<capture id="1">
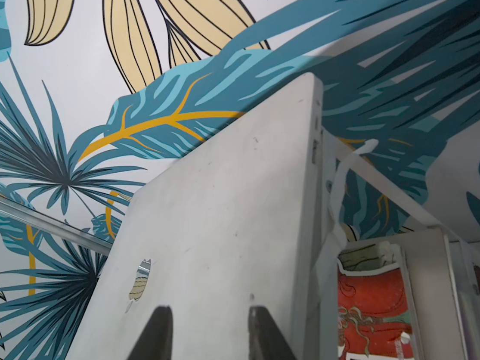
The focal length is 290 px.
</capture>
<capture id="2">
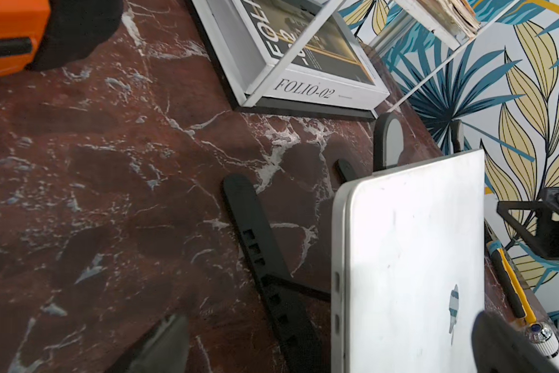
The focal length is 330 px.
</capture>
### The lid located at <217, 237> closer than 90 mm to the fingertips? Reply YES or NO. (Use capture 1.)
YES

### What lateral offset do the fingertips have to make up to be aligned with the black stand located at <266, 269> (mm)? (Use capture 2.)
45 mm to the left

